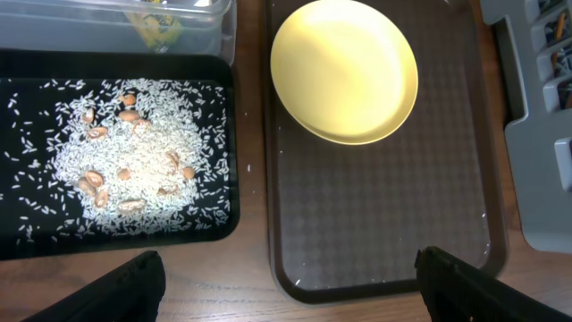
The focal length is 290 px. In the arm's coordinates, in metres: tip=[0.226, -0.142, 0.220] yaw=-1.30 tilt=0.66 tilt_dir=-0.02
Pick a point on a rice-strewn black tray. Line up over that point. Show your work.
Rice-strewn black tray: pixel (30, 68)
Where the gripper would land: (241, 228)
Gap right in the image ~ -0.212 m
Gap up in the image ~ 0.153 m
Image right, in the arm's axes = (cos(yaw), sin(yaw)) = (cos(-1.30), sin(-1.30)) = (0.267, -0.964)
Image up, in the arm's axes = (-sin(yaw), cos(yaw)) = (0.964, 0.267)
Move = gap right * image right + gap up * image up = -0.212 * (0.267, -0.964) + 0.153 * (0.964, 0.267) = (0.091, 0.245) m
Goal = tip + move = (0.226, -0.142) + (0.091, 0.245) = (0.317, 0.103) m
Distance to move = sqrt(0.091**2 + 0.245**2) = 0.261 m
Lined up before moving (within 0.02 m)? 0.261 >= 0.02, so no
